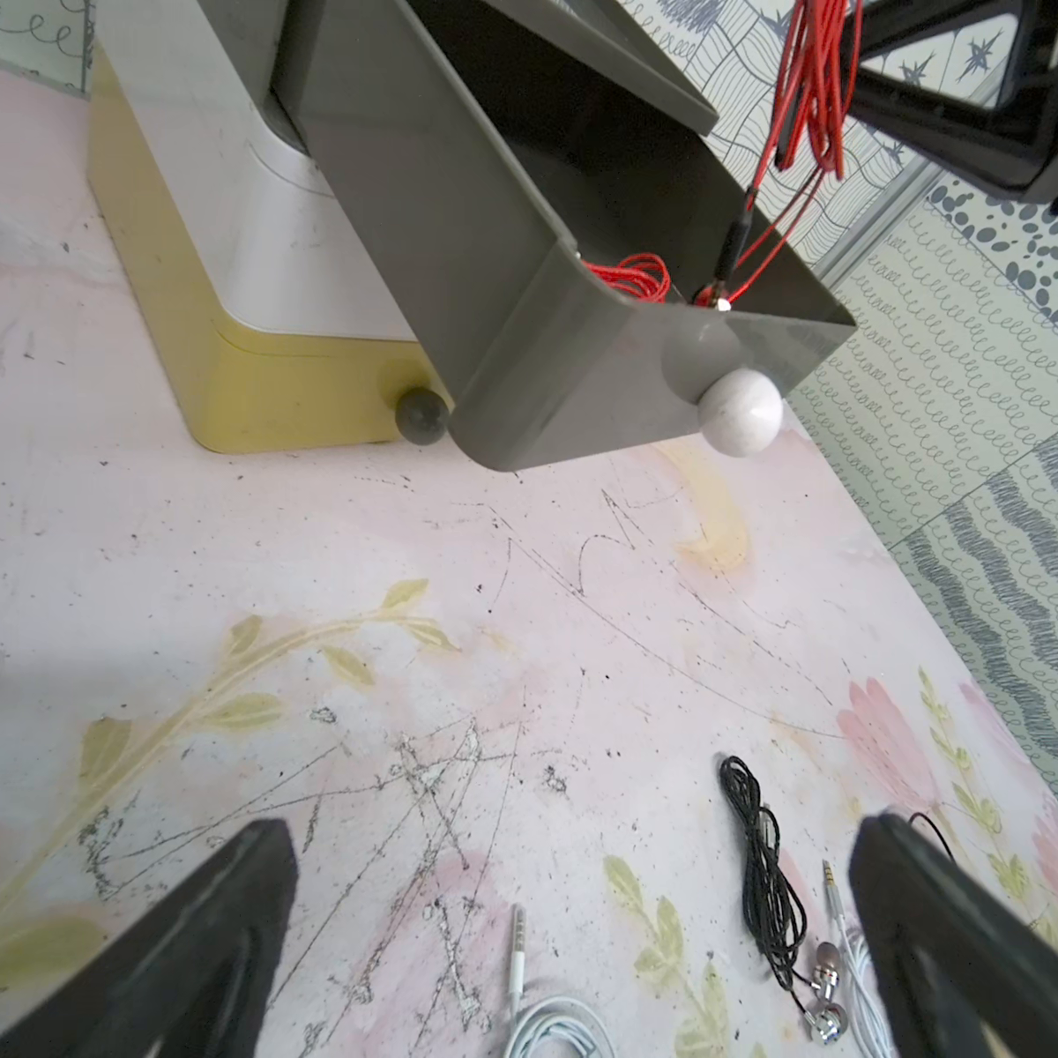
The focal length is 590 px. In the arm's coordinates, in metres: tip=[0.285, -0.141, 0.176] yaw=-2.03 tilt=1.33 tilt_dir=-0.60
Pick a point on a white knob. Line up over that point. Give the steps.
White knob: pixel (740, 409)
Where the gripper would land: (315, 1024)
Gap right in the picture ≈ 0.052 m
Gap up in the picture ≈ 0.132 m
Picture right, in the arm's axes = (cos(yaw), sin(yaw)) = (cos(-2.03), sin(-2.03)) = (-0.443, -0.896)
Picture up, in the arm's axes = (-sin(yaw), cos(yaw)) = (0.896, -0.443)
Move = gap right * picture right + gap up * picture up = 0.052 * (-0.443, -0.896) + 0.132 * (0.896, -0.443) = (0.095, -0.105) m
New position = tip + move = (0.285, -0.141) + (0.095, -0.105) = (0.380, -0.246) m
Length of the move = sqrt(0.095^2 + (-0.105)^2) = 0.142 m
Lined up already (within 0.02 m)? 0.142 >= 0.02, so no
